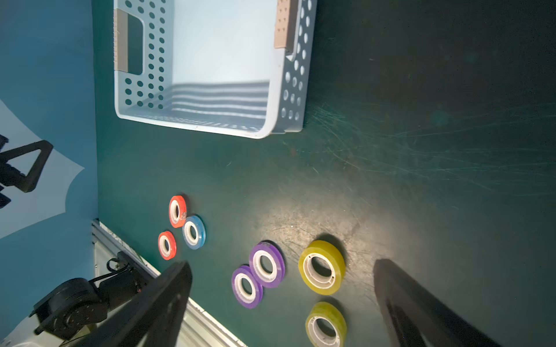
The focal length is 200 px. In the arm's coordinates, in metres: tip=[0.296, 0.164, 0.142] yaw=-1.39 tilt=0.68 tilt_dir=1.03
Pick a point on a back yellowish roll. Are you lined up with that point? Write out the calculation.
Back yellowish roll: at (323, 284)
Spot straight below the gripper: (343, 214)
Gap right in the image ≈ -0.018 m
Gap up in the image ≈ -0.077 m
Image right, in the arm's axes = (cos(yaw), sin(yaw)) = (cos(-1.39), sin(-1.39)) = (0.180, -0.984)
Image up, in the arm's axes = (-sin(yaw), cos(yaw)) = (0.984, 0.180)
Move = gap right * image right + gap up * image up = -0.018 * (0.180, -0.984) + (-0.077) * (0.984, 0.180) = (-0.079, 0.004) m
Target = tip + move = (0.296, 0.164) + (-0.079, 0.004) = (0.217, 0.168) m
Length of the move = sqrt((-0.079)^2 + 0.004^2) = 0.079 m
Lined up (within 0.02 m)? 0.079 >= 0.02, so no
